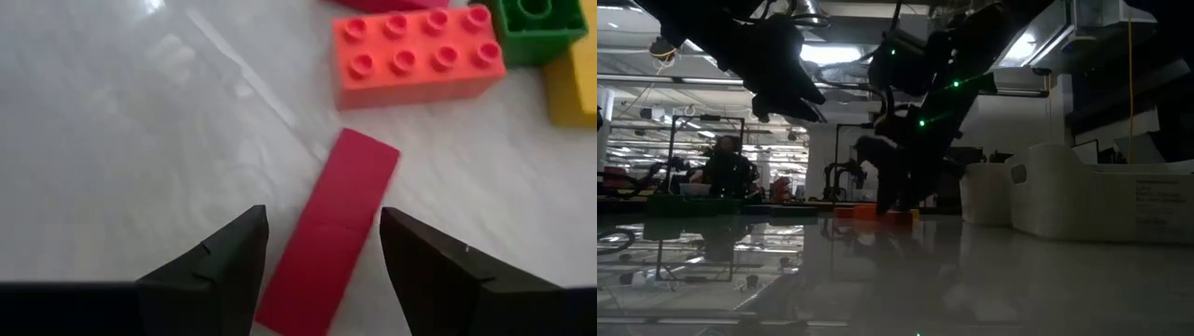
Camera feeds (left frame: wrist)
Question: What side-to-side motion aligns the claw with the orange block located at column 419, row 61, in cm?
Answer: 3.6 cm to the right, roughly.

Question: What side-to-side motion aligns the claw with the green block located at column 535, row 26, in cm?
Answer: 8.5 cm to the right, roughly.

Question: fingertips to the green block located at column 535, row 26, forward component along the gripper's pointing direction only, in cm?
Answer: Still 3.9 cm.

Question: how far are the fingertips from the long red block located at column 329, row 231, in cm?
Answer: 0.5 cm from the fingertips.

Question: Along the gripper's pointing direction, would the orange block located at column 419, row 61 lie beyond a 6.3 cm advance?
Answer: No

